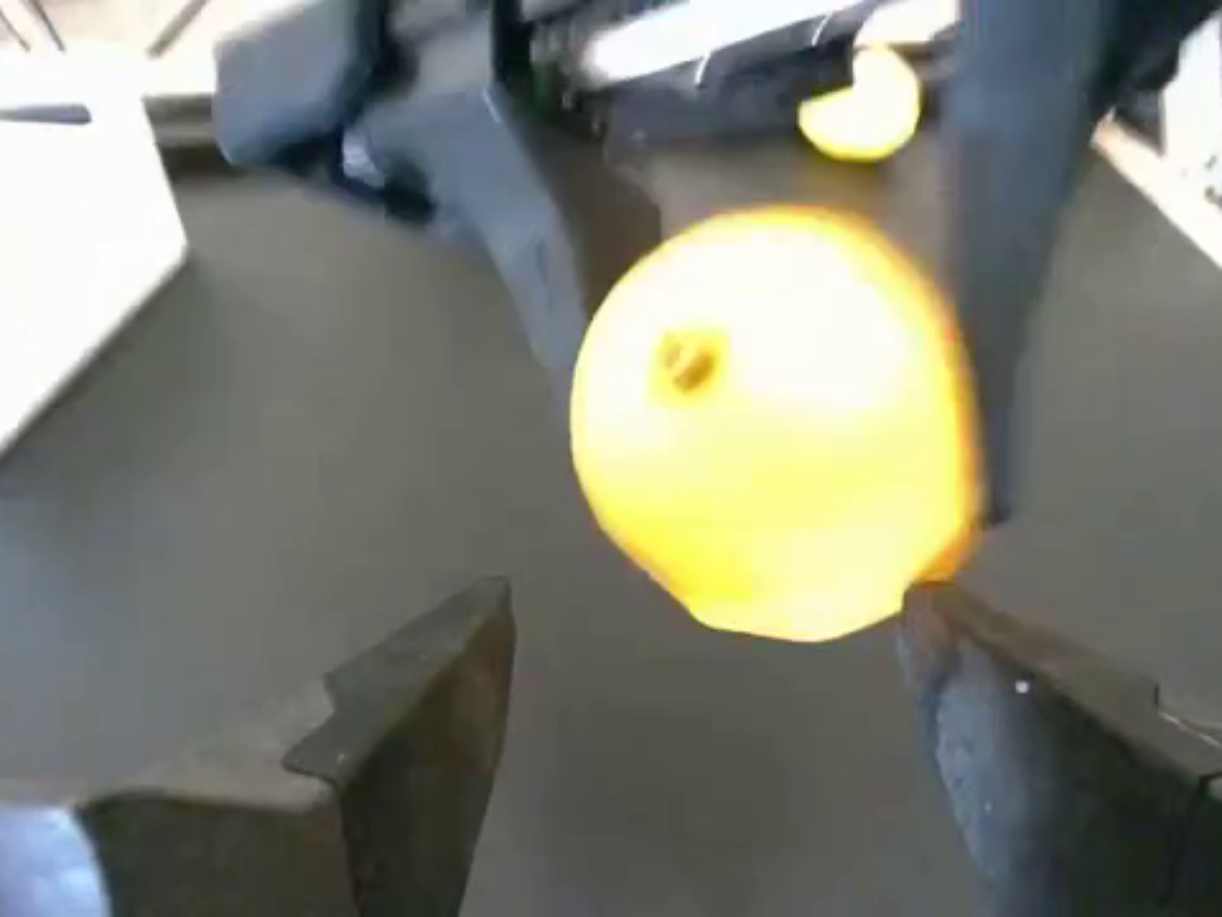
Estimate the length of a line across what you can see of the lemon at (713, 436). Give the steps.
Actual span: about 5.1 cm
Edges: (573, 458), (971, 396)
Span in pixels = sqrt((971 - 573)^2 + (458 - 396)^2) = 403 px
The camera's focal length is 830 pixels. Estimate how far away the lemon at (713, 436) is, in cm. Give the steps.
Distance = focal length * actual span / span in pixels = 830 * 5.1 / 403 = 10.5 cm
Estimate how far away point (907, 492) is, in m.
0.099
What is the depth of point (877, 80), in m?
0.418
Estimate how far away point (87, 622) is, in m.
0.253
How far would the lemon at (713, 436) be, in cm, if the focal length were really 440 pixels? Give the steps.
Distance = focal length * actual span / span in pixels = 440 * 5.1 / 403 = 5.6 cm
